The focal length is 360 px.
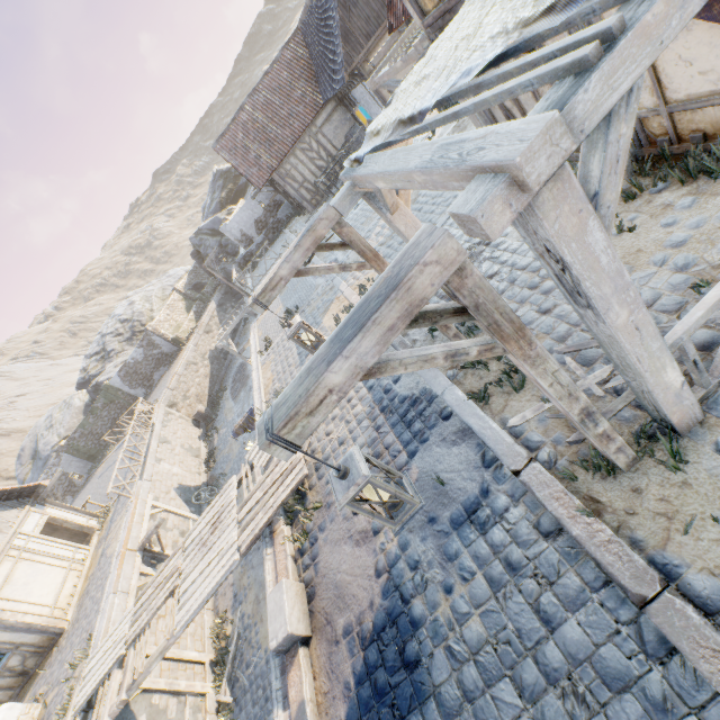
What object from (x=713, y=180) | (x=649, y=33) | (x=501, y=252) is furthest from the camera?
(x=501, y=252)

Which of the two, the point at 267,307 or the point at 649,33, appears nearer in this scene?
the point at 649,33

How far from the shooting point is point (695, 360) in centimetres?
288

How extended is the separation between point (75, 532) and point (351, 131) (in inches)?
950

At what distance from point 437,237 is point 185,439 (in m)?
24.0

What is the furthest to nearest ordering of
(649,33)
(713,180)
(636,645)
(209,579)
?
(209,579), (713,180), (636,645), (649,33)

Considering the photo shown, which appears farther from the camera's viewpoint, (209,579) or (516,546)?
(209,579)

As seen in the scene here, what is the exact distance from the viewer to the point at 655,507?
9.81 ft

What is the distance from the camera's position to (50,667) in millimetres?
11883

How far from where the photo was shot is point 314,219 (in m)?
4.17

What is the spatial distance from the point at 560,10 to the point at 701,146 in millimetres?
3856

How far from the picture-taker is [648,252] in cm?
426

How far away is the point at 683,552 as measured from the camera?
2.73m

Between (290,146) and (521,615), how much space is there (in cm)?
2113

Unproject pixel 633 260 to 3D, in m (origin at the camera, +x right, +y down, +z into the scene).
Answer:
(3.31, -1.20, 4.34)

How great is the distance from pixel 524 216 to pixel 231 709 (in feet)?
43.5

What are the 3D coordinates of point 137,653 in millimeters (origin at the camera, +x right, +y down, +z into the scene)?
(-4759, 6277, 7711)

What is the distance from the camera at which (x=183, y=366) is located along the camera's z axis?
27.0 m

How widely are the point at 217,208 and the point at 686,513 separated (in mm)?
42372

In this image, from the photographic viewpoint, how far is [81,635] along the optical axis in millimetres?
11359

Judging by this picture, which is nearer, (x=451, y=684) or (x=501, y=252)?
(x=451, y=684)

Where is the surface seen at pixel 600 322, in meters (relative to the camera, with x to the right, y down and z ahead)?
(1.55, -0.24, 2.32)

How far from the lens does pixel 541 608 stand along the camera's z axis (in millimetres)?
3188
